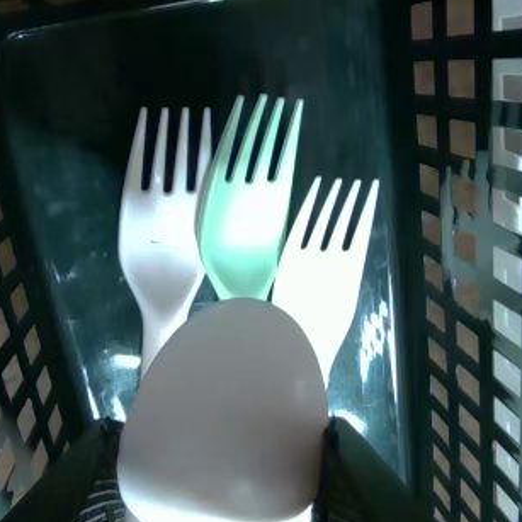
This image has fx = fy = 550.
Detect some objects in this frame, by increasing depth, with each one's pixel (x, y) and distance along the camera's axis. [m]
light green plastic fork: [242, 223]; 0.150 m
white plastic fork: [318, 281]; 0.152 m

